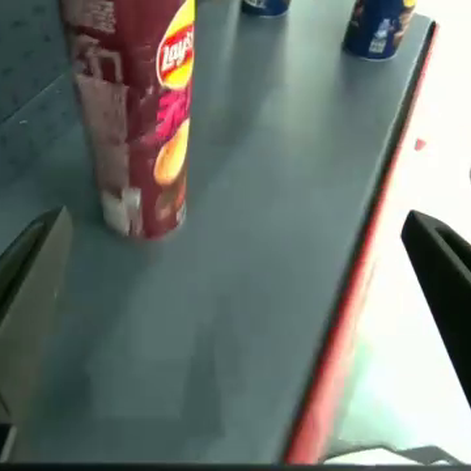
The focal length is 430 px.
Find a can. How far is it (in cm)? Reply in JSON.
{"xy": [131, 34], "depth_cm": 20.1}
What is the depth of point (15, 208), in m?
0.355
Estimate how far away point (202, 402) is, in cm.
26.8
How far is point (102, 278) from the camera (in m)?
0.318
